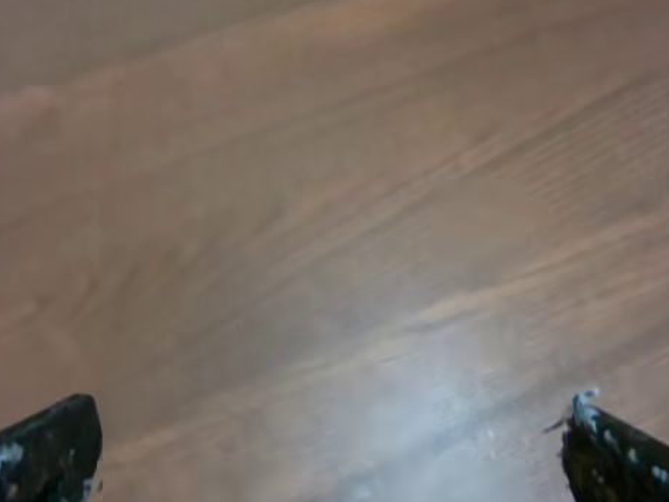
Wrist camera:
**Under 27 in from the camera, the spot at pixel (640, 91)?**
Yes.

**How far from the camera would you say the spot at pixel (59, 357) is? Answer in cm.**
30.6 cm.

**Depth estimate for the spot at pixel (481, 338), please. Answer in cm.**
29.3 cm.

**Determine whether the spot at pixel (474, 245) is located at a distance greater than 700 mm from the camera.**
No.

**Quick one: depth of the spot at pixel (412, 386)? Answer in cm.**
27.9 cm.

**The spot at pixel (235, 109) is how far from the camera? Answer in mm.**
427 mm.

